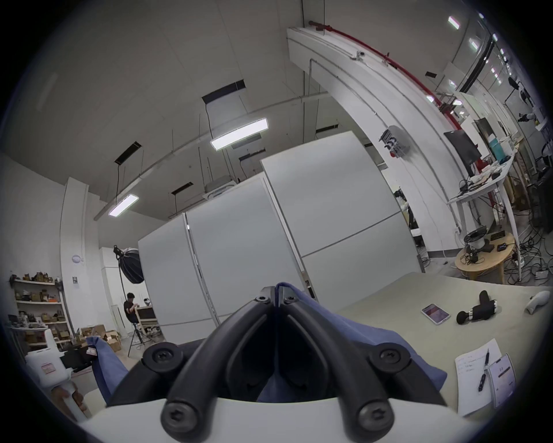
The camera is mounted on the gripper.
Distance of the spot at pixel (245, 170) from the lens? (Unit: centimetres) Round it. 783 cm
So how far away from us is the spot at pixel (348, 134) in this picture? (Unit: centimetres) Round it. 168 cm
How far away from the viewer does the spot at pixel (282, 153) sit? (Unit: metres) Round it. 1.71 m
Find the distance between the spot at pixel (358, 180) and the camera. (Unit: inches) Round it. 61 in
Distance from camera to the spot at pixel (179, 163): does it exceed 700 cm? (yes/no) No
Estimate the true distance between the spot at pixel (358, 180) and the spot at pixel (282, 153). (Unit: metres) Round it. 0.88 m
